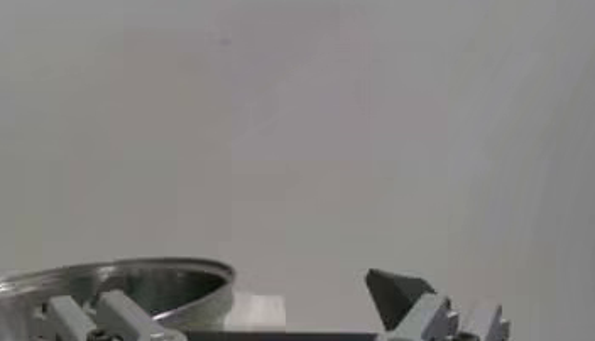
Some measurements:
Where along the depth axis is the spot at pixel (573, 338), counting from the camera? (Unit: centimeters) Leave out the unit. 77.3
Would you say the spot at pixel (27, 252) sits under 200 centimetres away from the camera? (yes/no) yes
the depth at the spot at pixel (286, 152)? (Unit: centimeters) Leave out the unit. 72.1
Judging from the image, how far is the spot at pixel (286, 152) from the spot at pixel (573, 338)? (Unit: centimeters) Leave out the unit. 45.0
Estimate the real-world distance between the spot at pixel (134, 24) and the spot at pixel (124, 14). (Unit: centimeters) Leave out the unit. 1.8
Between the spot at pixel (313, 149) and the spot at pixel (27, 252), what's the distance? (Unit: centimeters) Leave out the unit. 40.3
